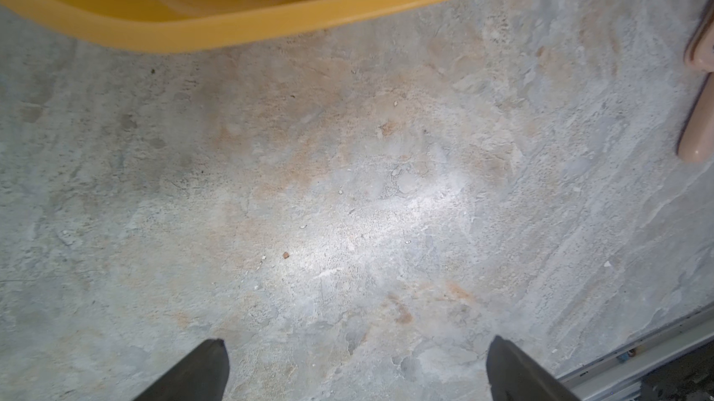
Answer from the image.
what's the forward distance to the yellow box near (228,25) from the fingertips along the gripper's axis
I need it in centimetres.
1.2 centimetres.
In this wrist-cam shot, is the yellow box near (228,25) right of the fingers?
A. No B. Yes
A.
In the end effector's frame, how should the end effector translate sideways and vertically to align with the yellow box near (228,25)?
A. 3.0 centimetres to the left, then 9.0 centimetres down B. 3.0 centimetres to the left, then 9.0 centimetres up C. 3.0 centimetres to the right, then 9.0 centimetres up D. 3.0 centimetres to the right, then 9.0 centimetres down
B.
